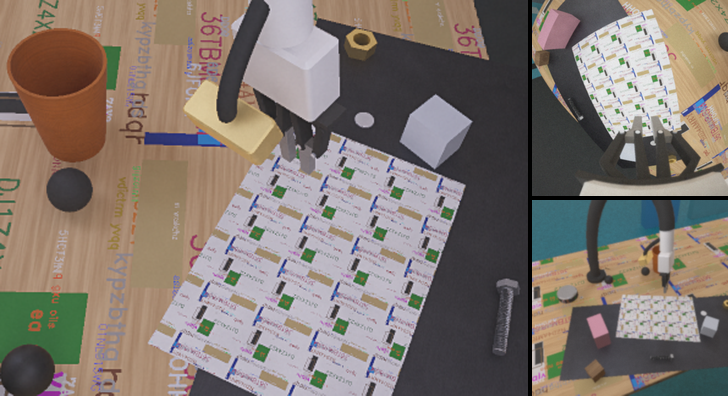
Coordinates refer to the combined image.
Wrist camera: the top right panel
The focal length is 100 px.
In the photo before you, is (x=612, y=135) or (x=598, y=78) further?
(x=612, y=135)

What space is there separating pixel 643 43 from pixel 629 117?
0.175 m

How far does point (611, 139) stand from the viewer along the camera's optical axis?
0.988 feet

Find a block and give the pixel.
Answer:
(628, 152)

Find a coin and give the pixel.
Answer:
(652,143)

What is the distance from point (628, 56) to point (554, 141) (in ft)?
1.854

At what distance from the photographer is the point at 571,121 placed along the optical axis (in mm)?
560

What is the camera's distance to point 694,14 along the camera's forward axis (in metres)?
0.118

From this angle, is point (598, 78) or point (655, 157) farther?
point (655, 157)

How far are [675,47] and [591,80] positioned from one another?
0.667 ft

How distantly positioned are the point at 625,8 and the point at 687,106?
260 mm

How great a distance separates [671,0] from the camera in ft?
0.388

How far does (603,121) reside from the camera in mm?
274

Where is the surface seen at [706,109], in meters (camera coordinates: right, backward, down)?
(0.191, -0.193, 0.030)

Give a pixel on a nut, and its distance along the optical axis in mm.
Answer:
[672, 158], 267 mm

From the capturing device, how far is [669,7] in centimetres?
12.8

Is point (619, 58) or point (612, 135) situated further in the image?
point (612, 135)

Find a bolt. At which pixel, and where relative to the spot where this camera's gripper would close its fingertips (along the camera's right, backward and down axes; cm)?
(576,110), offset (-18.4, -13.9, 0.9)

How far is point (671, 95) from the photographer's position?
0.659ft

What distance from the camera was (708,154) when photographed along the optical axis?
253mm

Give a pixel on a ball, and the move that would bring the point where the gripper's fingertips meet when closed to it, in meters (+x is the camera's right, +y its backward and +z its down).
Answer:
[727, 41], offset (0.153, 0.034, -0.134)

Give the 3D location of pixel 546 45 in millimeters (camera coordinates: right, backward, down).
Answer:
(-192, -144, -115)
